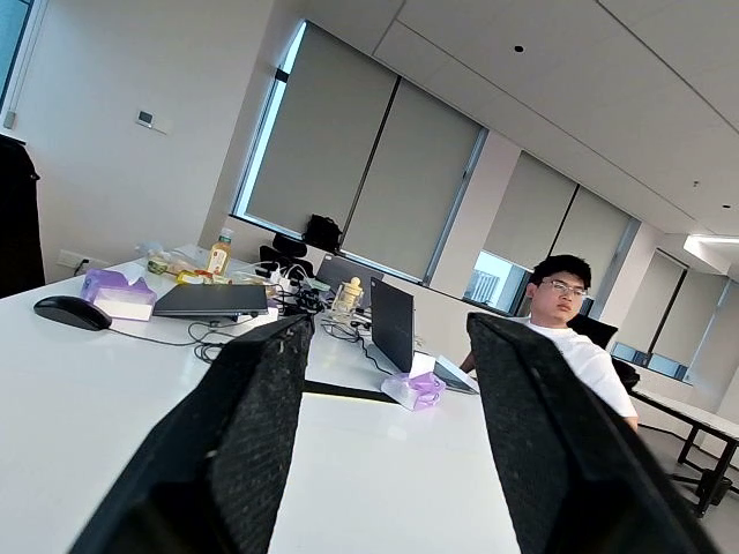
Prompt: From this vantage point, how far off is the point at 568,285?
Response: ~1115 millimetres.

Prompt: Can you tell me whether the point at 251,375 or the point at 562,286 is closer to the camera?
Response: The point at 251,375.

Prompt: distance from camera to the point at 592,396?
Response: ~61 millimetres.

